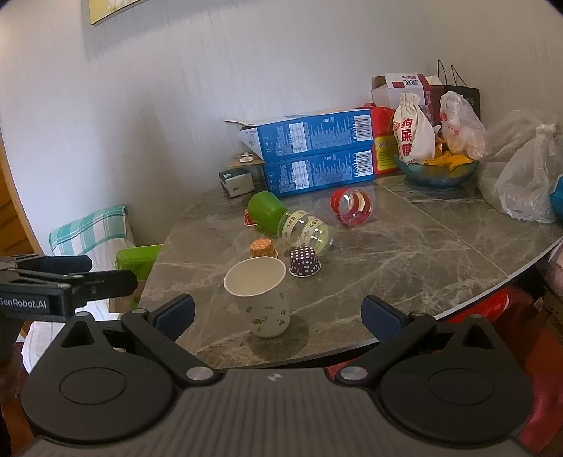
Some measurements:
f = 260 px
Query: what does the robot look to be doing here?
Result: probably picking up tabletop items
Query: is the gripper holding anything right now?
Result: no, nothing held
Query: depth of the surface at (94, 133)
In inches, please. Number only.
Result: 30.4
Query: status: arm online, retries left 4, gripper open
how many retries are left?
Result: 4
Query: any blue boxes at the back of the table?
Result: yes, stacked near the wall
